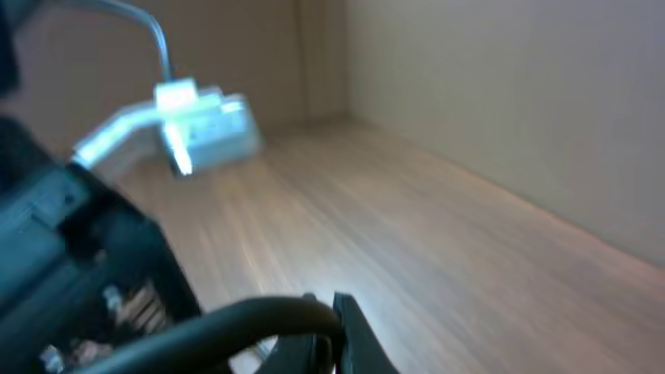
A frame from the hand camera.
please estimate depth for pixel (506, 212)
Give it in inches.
approx. 17.9 inches
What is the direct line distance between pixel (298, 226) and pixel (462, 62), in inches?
approx. 13.6 inches
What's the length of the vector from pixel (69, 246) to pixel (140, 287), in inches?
approx. 0.9 inches
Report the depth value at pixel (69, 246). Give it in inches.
approx. 4.0 inches
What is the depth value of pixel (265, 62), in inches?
approx. 28.7 inches
